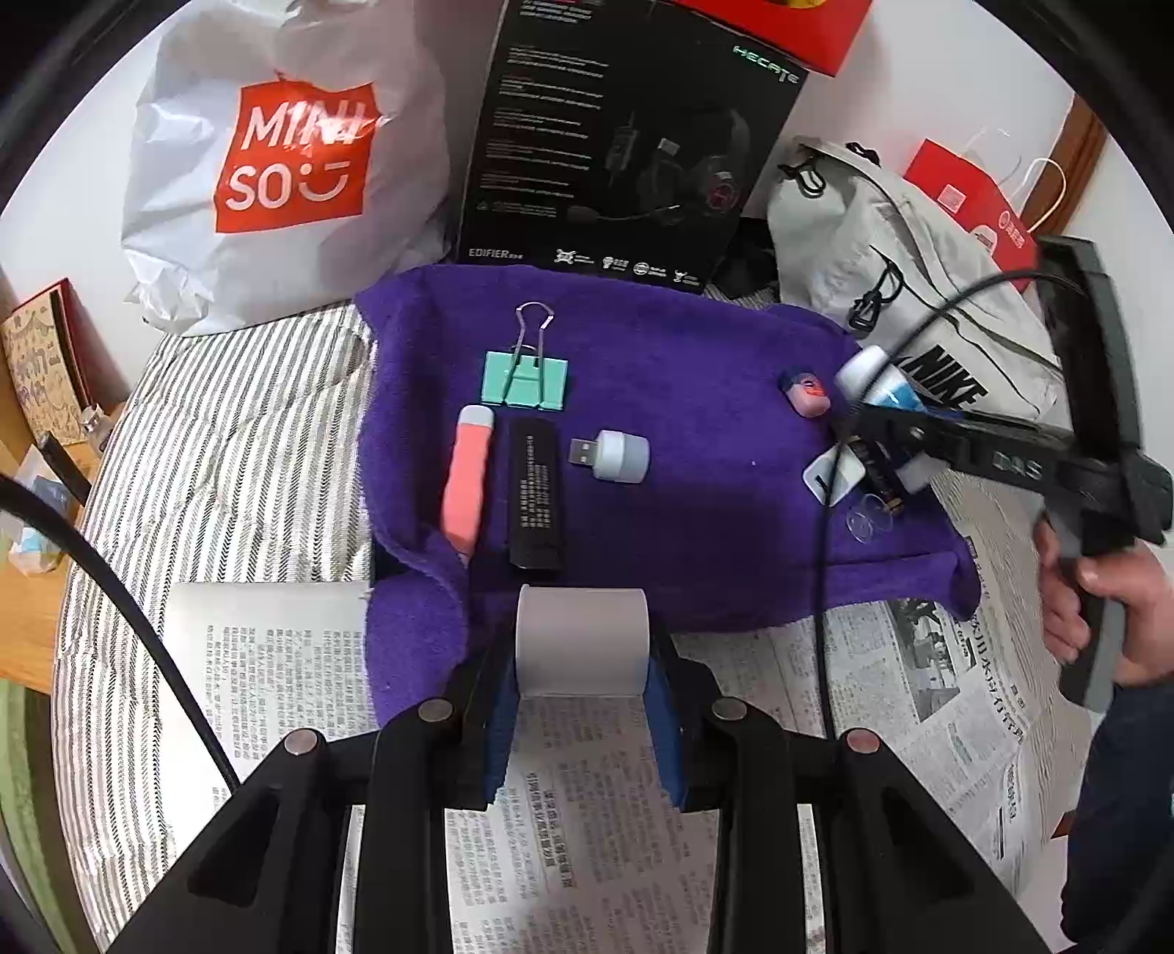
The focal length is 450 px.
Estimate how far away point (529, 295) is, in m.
0.247
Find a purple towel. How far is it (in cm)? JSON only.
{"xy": [715, 534], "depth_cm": 21.3}
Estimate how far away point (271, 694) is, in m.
0.128
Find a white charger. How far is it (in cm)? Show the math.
Pixel: (617, 455)
Opposite edges: (570, 448), (648, 463)
Apparent size = sqrt((648 - 570)^2 + (463 - 448)^2) = 79 px
Real size: about 3.6 cm
Distance from the camera = focal length * real size / apparent size = 450 * 3.6 / 79 = 20.5 cm
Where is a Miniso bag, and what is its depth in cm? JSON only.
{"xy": [279, 180], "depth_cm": 13.7}
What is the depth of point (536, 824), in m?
0.132
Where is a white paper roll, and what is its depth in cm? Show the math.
Pixel: (580, 641)
Opposite edges: (516, 641), (649, 641)
Apparent size = 649 - 516 = 133 px
Real size: about 3.1 cm
Distance from the camera = focal length * real size / apparent size = 450 * 3.1 / 133 = 10.5 cm
